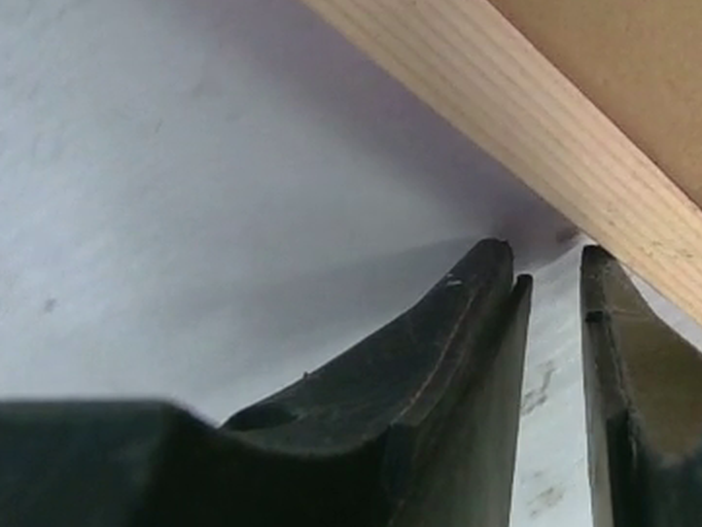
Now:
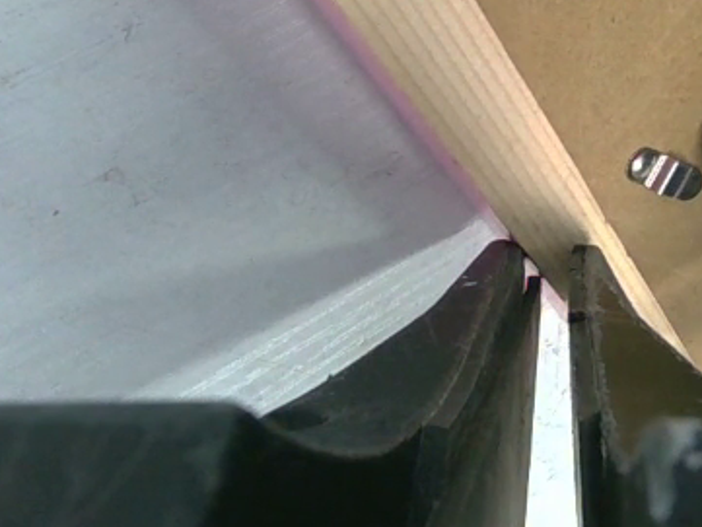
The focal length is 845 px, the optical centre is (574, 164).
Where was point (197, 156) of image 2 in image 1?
[284, 66]
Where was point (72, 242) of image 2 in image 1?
[178, 153]
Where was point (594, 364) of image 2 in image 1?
on the gripper
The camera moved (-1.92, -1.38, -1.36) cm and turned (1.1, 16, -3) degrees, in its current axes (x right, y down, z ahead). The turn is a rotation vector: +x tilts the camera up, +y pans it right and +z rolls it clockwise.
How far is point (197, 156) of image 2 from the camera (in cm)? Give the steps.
Match in image 1: (284, 66)
Lens distortion: small
Corrected for the turn = (284, 66) rotated by (-1.1, -16, 3) degrees = (-9, 45)
Shift in x = -9 - 197 = -206 px
Pixels from centre = -9 - 574 = -583 px
Depth = (focal length · move right - pixels from centre · move ahead) / shift = (845 · (-1.92) - (-583) · (-1.36)) / (-206) = (-1622.4 - 792.88) / (-206) = -2415.28 / (-206) = 11.7 cm
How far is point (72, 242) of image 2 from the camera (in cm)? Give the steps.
Match in image 1: (178, 153)
Lens distortion: small
Corrected for the turn = (178, 153) rotated by (-1.1, -16, 3) degrees = (-162, 137)
Shift in x = -162 - 72 = -234 px
Pixels from centre = -162 - 574 = -736 px
Depth = (focal length · move right - pixels from centre · move ahead) / shift = (845 · (-1.92) - (-736) · (-1.36)) / (-234) = (-1622.4 - 1000.96) / (-234) = -2623.36 / (-234) = 11.2 cm
